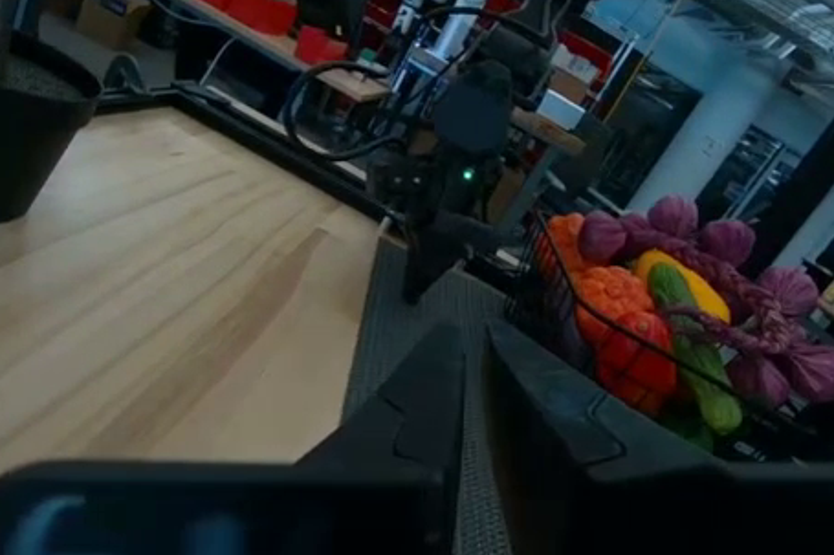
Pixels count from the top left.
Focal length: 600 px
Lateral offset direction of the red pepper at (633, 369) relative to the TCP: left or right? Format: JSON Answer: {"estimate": "right"}
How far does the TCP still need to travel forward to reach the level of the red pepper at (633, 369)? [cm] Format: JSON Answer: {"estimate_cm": 32.4}
